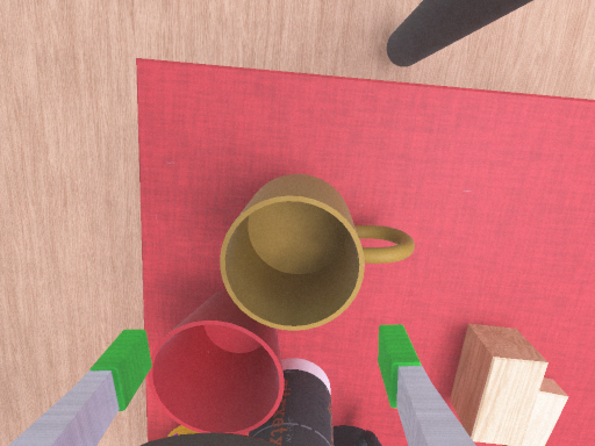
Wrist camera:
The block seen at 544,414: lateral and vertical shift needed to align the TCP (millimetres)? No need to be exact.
213 to the right, then 146 down
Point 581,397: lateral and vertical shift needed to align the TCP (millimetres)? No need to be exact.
260 to the right, then 149 down
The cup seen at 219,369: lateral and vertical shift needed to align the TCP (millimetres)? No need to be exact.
54 to the left, then 112 down
